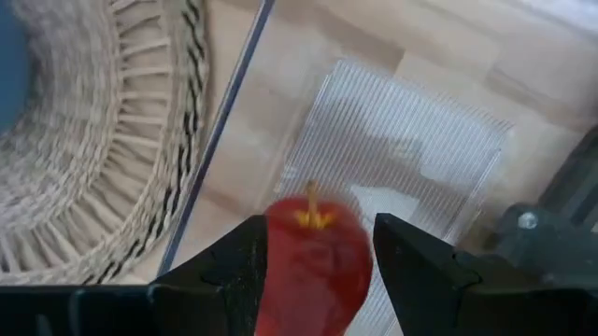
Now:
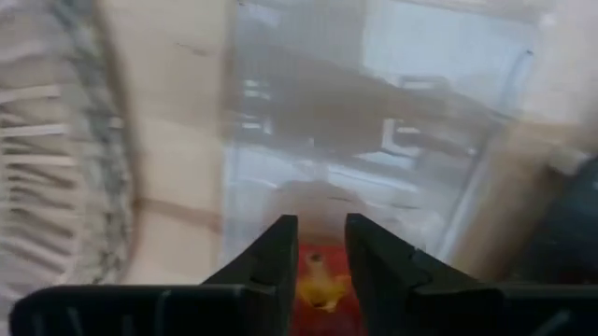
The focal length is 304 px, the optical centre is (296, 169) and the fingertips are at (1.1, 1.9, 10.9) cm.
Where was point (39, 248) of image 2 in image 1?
[103, 209]
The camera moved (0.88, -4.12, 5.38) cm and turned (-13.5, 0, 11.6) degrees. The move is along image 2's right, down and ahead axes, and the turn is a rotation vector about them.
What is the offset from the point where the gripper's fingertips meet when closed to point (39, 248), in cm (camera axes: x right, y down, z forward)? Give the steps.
Same point in image 1: (103, 209)
Lens distortion: small
Without the rotation = (103, 209) rotated by (13.5, 0, -11.6) degrees = (111, 175)
Disparity in y = 175 - 248 = -73 px
Pixels from centre = 175 - 169 = 6 px
Depth = (focal length * move down - pixels from centre * move ahead) / disparity = (304 * (-4.12) - 6 * 5.38) / (-73) = (-1252.48 - 32.28) / (-73) = -1284.76 / (-73) = 17.6 cm
Right of the camera ≈ -15.1 cm
Down from the camera ≈ 4.6 cm
Offset = (right, down, depth) - fingertips = (-15.1, 4.6, 17.6) - (1.1, 1.9, 10.9) = (-16.2, 2.7, 6.7) cm
Between the fingers? no
